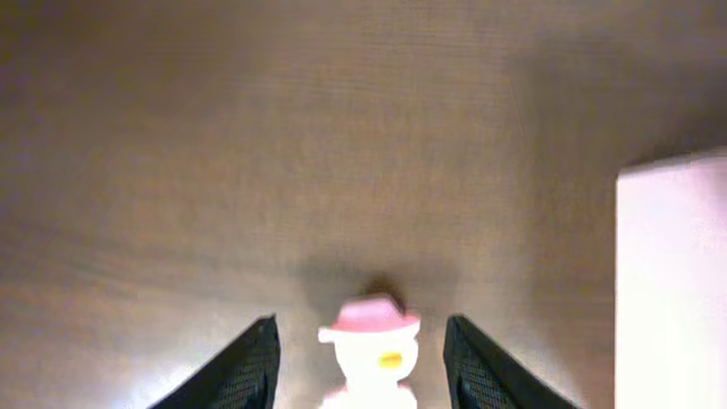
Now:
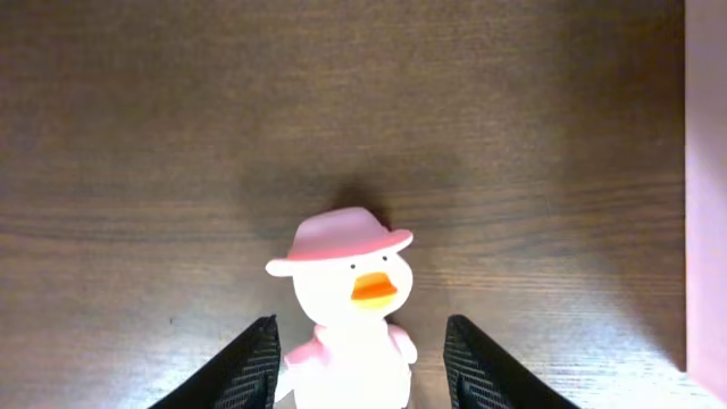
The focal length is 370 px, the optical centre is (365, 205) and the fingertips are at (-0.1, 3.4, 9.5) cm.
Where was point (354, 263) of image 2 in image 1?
[379, 338]
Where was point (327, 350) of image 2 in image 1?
[354, 396]
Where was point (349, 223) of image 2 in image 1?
[377, 309]
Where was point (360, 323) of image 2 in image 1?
[380, 380]
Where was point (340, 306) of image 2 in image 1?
[366, 367]
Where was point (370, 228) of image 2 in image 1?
[392, 314]
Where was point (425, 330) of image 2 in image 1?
[424, 388]
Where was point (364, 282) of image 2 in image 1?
[385, 355]
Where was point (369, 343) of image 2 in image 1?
[385, 394]
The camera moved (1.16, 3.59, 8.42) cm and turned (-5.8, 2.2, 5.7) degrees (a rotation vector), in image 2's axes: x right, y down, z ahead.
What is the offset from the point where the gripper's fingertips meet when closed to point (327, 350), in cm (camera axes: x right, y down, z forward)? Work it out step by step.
In image 1: (354, 396)
Lens distortion: small
Without the rotation = (354, 396) rotated by (5.8, -2.2, -5.7) degrees = (357, 352)
Parallax in x = 357 - 327 = 30 px
Pixels from centre = 357 - 365 = -8 px
Depth = (focal length * move right - pixels from centre * move ahead) / parallax = (370 * 1.16 - (-8) * 8.42) / 30 = (429.2 - (-67.36)) / 30 = 496.56 / 30 = 16.6 cm
Right of the camera = (x - centre x) * depth / focal length = (327 - 365) * 16.6 / 370 = -1.7 cm
Down from the camera = (y - centre y) * depth / focal length = (350 - 205) * 16.6 / 370 = 6.5 cm
From the fingertips = (right, down, depth) - fingertips = (-1.7, 6.5, 16.6) - (-0.1, 3.4, 9.5) = (-1.6, 3.1, 7.1) cm
Would closing now pinch that exact spot? no
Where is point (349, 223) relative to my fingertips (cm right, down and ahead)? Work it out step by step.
In image 1: (377, 309)
Lens distortion: small
Without the rotation = (377, 309) rotated by (5.8, -2.2, -5.7) degrees = (371, 269)
Parallax in y = 269 - 223 = 46 px
Pixels from centre = 269 - 205 = 64 px
Depth = (focal length * move down - pixels from centre * move ahead) / parallax = (370 * 3.59 - 64 * 8.42) / 46 = (1328.3 - 538.88) / 46 = 789.42 / 46 = 17.2 cm
Right of the camera = (x - centre x) * depth / focal length = (349 - 365) * 17.2 / 370 = -0.7 cm
Down from the camera = (y - centre y) * depth / focal length = (223 - 205) * 17.2 / 370 = 0.8 cm
From the fingertips = (right, down, depth) - fingertips = (-0.7, 0.8, 17.2) - (-0.1, 3.4, 9.5) = (-0.6, -2.6, 7.7) cm
Would closing now pinch that exact spot? no
